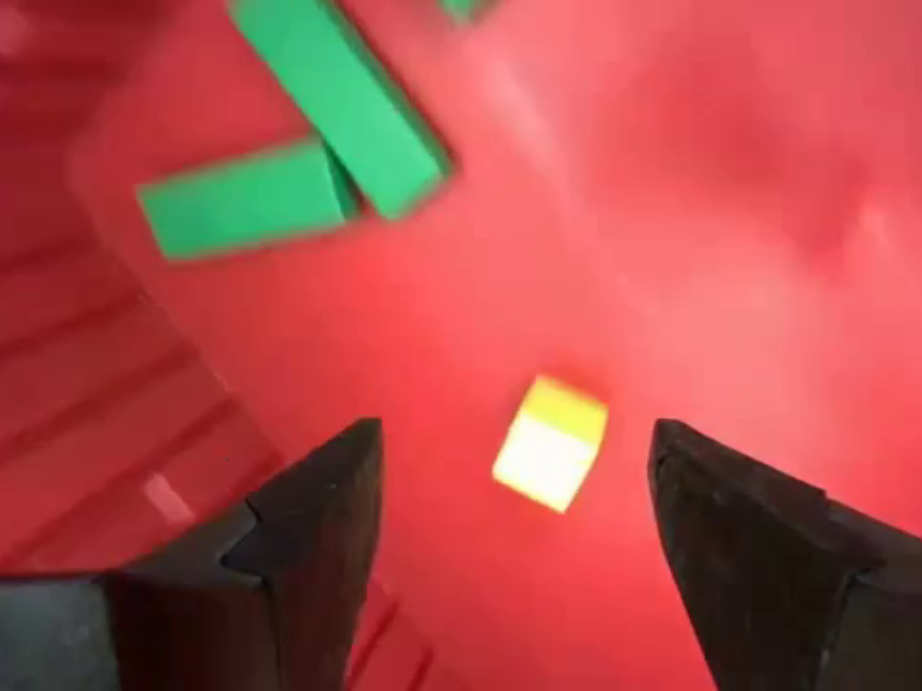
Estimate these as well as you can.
The gripper needs to line up with the small yellow cube at [550, 442]; what side-to-side move does that take?
Answer: right 1.8 centimeters
